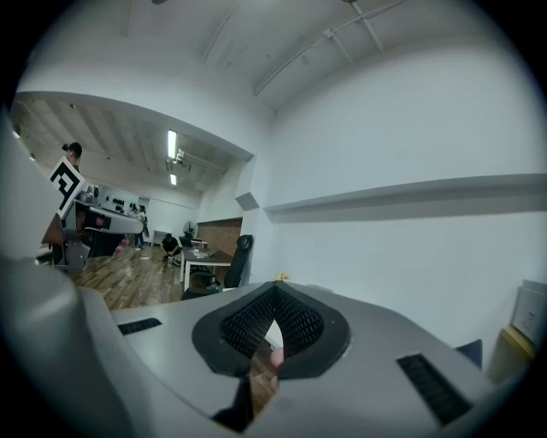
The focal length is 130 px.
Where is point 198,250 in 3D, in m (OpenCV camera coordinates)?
(-1.320, 0.535, 2.014)

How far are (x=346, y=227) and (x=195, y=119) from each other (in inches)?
68.75

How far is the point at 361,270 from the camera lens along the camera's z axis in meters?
0.70

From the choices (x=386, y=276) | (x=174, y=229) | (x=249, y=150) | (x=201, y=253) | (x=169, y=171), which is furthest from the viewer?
(x=174, y=229)

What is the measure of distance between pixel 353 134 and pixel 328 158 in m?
0.25

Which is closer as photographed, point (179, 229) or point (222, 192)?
point (222, 192)

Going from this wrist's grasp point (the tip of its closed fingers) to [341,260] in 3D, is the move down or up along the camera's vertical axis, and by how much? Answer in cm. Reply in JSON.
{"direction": "down", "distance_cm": 23.2}

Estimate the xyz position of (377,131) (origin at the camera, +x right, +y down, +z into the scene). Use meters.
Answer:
(0.653, -0.562, 0.601)

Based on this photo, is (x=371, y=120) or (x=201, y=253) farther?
(x=201, y=253)

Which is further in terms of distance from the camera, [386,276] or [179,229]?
[179,229]

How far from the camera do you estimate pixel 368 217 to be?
0.73m

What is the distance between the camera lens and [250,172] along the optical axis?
1.44m

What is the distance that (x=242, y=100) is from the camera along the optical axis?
136.9 cm

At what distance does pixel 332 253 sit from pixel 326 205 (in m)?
0.38

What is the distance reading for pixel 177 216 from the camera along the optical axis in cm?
517.2

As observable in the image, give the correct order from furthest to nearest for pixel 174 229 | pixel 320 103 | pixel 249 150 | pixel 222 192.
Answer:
pixel 174 229 → pixel 222 192 → pixel 249 150 → pixel 320 103

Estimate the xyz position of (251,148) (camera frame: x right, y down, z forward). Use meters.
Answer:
(-0.284, -0.859, 1.440)

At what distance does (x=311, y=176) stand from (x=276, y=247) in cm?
78.5

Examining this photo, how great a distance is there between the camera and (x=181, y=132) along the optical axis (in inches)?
44.60

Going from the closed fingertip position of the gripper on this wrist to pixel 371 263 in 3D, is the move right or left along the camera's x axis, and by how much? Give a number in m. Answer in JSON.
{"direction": "right", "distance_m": 0.597}

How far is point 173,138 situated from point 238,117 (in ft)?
5.50

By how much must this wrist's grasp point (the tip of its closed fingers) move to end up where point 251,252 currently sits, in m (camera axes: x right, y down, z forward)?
(-0.240, 0.301, 1.219)

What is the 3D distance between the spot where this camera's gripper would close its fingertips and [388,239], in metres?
0.85

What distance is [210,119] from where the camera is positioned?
3.711ft

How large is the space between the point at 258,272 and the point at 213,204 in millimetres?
2851

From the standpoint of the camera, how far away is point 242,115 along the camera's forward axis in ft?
4.49

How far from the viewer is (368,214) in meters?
0.74
